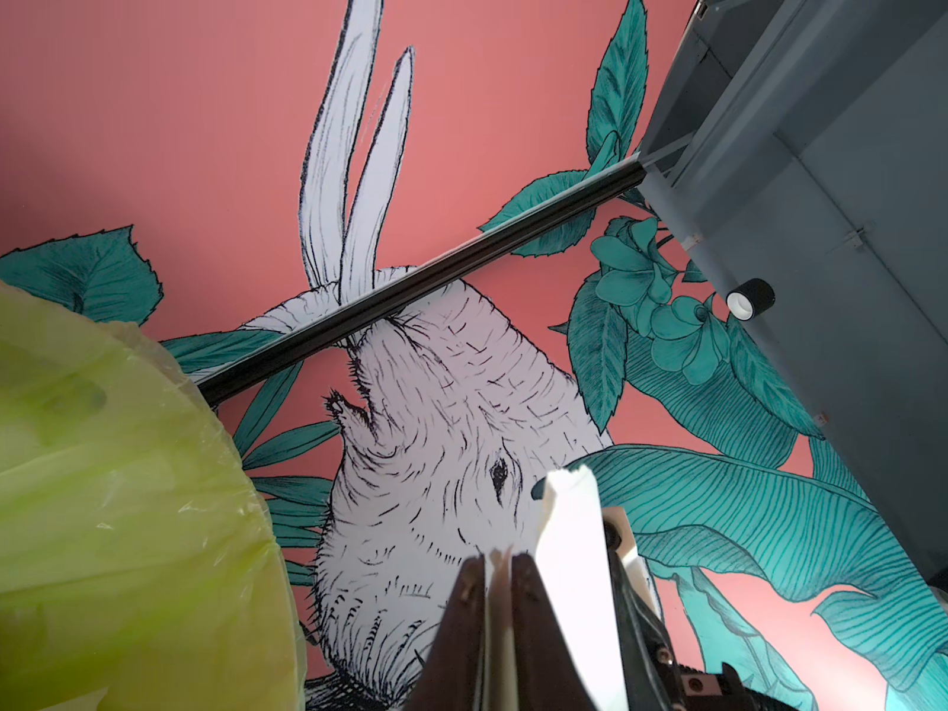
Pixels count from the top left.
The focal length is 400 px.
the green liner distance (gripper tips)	29 centimeters
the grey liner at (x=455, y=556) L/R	Not found
